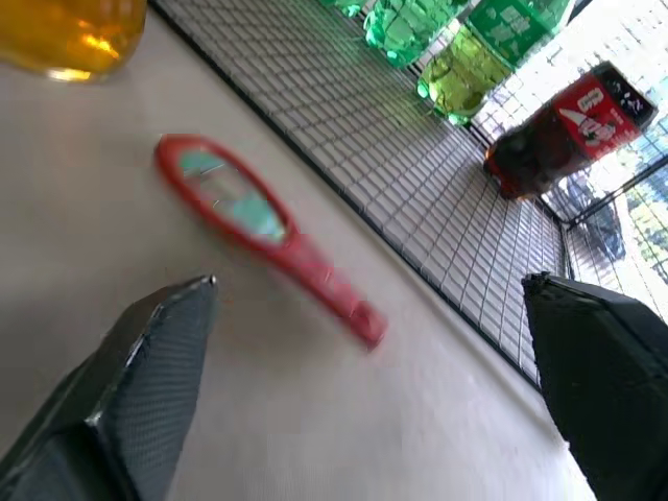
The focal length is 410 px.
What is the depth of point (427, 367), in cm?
15.8
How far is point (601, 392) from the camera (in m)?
0.07
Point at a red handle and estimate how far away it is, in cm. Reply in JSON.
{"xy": [300, 258], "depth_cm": 14.4}
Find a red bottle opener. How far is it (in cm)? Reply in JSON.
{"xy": [210, 177], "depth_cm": 14.4}
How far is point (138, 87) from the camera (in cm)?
15.5
